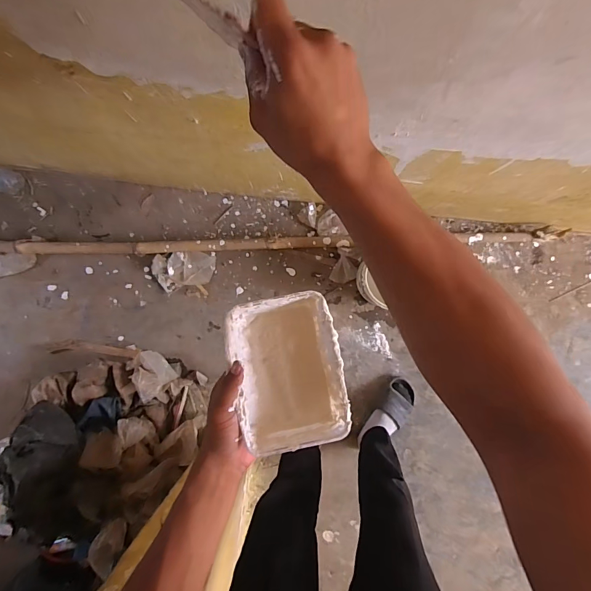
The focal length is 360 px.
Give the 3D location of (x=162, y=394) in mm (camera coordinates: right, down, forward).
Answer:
(-417, 309, 1118)

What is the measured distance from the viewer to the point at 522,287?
1084 millimetres

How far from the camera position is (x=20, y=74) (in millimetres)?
530

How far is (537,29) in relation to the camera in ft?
1.115

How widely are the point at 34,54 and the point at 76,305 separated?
2.761ft

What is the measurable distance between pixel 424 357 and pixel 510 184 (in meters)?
0.660

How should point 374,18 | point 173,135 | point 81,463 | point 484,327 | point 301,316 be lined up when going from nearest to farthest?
point 484,327, point 374,18, point 301,316, point 173,135, point 81,463

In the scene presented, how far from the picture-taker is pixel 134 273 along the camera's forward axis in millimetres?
1145

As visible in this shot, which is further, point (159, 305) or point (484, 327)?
point (159, 305)

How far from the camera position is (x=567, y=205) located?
33.87 inches

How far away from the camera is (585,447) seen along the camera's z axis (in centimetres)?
20.6

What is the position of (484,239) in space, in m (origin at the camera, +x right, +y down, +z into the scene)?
(0.575, -0.170, 1.088)

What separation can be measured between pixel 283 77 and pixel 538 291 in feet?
3.736

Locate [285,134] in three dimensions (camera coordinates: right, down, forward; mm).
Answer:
(-7, -115, 255)

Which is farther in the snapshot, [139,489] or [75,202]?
[75,202]

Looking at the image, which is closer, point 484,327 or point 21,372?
point 484,327

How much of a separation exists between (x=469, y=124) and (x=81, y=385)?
1.178 meters

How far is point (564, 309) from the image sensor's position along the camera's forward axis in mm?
1069

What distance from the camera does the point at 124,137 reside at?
0.745 metres

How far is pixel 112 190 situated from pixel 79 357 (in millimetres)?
553

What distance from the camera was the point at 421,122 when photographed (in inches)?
21.30

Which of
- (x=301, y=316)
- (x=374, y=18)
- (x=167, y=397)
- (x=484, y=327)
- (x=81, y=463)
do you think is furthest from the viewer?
(x=167, y=397)

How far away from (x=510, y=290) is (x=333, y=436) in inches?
36.87
